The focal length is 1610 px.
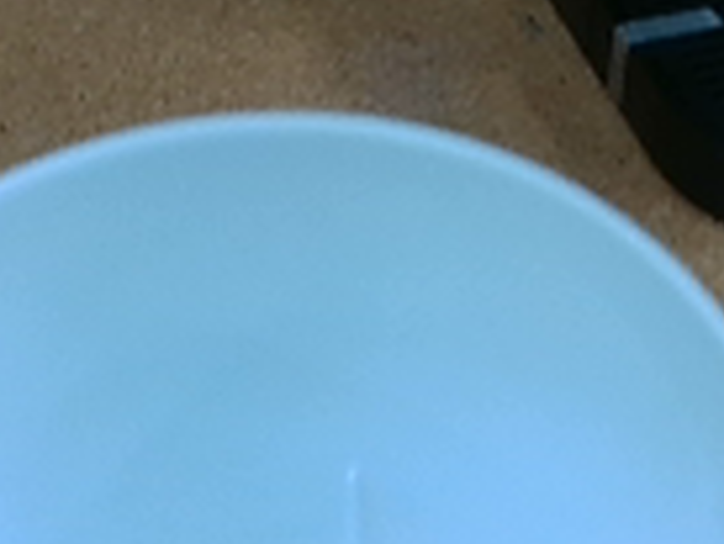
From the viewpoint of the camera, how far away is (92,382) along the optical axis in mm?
143

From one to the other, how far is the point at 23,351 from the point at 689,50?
384 mm

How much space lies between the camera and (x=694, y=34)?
19.43 inches

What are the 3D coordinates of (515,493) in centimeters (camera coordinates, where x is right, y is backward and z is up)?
(1.4, -15.0, -2.1)

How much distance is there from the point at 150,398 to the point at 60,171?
0.030 m

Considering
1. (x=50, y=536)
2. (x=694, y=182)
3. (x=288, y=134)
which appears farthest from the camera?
(x=694, y=182)

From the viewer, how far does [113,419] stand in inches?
5.81

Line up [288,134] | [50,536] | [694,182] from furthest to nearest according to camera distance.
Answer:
[694,182]
[50,536]
[288,134]

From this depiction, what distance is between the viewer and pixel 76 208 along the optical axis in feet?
0.420

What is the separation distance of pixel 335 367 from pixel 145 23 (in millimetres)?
416

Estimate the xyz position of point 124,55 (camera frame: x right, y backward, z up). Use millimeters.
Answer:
(-78, -537, 72)

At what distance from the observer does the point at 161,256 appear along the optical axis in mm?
136

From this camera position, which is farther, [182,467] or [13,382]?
[182,467]

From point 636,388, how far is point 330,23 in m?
0.432

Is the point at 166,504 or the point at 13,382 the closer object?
the point at 13,382

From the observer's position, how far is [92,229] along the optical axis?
0.130 m

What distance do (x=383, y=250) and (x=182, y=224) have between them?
1.7 centimetres

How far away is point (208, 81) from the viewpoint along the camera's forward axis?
1.732 ft

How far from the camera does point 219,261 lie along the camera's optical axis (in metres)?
0.138

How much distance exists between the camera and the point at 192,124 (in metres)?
0.128

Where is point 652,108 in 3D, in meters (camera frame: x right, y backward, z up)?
(0.088, -0.486, 0.050)

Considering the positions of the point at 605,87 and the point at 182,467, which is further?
the point at 605,87
